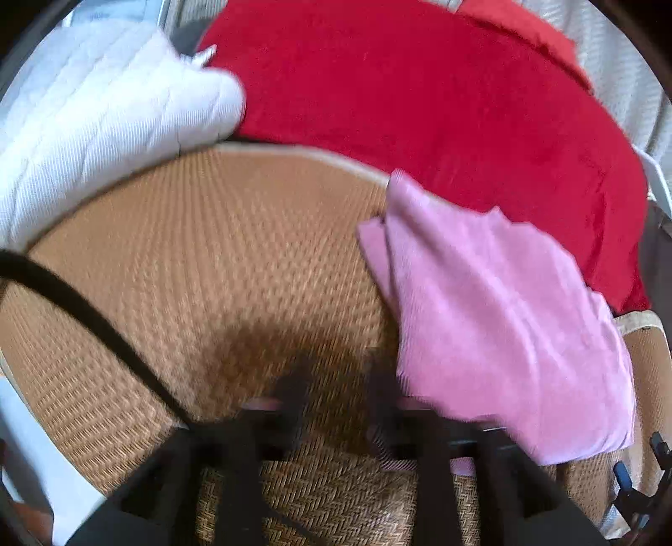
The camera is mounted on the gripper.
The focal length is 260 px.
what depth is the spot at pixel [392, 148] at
38.8 cm
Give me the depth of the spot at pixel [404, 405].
7.9 cm
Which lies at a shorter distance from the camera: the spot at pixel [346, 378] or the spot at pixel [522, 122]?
the spot at pixel [346, 378]
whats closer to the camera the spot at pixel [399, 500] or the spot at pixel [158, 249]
the spot at pixel [399, 500]
